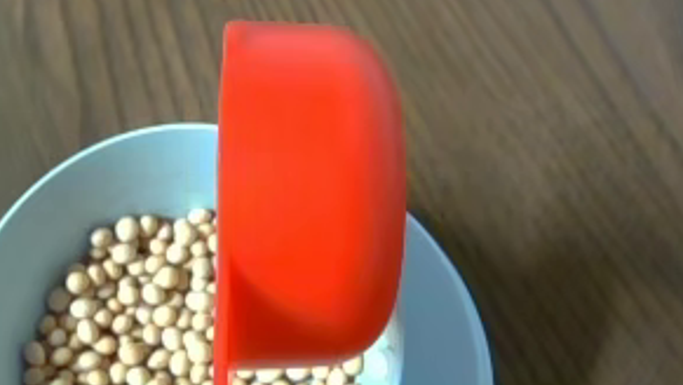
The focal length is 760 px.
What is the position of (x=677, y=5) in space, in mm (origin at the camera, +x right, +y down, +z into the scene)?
(124, -70, 312)

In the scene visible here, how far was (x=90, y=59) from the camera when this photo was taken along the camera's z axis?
1.077ft

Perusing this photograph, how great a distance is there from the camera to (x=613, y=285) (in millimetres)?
270

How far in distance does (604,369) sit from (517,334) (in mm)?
28

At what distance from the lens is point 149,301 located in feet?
0.740

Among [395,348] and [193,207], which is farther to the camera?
[193,207]

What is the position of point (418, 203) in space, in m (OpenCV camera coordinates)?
(0.027, 0.004, 0.287)

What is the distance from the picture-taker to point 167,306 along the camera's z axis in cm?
22.6

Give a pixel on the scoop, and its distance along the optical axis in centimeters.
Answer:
(306, 186), 9.9 centimeters

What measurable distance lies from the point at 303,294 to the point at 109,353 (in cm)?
14.1

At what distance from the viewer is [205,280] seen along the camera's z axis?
9.04 inches

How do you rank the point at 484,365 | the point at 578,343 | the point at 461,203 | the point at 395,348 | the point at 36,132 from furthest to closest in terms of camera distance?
the point at 36,132 > the point at 461,203 > the point at 578,343 > the point at 484,365 > the point at 395,348

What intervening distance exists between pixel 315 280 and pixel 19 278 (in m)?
0.145

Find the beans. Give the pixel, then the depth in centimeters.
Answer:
(149,360), 22.0 centimeters

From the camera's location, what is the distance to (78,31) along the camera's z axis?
0.335 meters

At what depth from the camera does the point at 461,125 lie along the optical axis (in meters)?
0.299

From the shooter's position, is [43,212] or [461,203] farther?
[461,203]

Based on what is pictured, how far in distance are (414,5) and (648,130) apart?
0.330ft

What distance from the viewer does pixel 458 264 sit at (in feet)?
0.909
